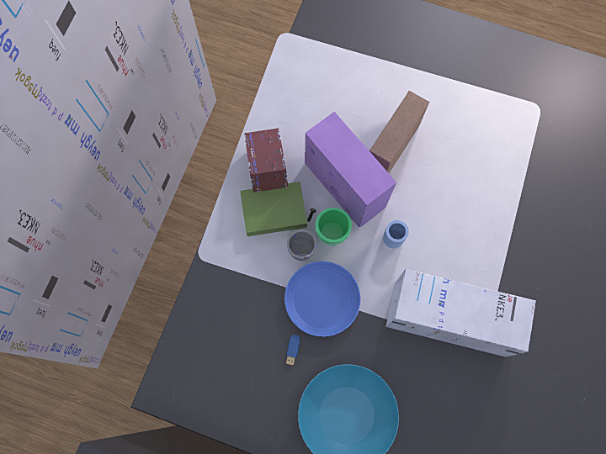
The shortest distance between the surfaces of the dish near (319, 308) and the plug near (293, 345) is 1.4 centimetres.
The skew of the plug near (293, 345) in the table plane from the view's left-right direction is 78 degrees.
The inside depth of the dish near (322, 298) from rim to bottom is 1.5 centimetres.
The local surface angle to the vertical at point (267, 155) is 72 degrees.
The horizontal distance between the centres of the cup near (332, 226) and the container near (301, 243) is 5.7 centimetres.
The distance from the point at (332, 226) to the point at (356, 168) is 13.6 centimetres.
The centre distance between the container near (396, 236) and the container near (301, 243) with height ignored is 15.4 centimetres.
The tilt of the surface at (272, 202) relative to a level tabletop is 0 degrees.
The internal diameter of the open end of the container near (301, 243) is 4.1 centimetres.
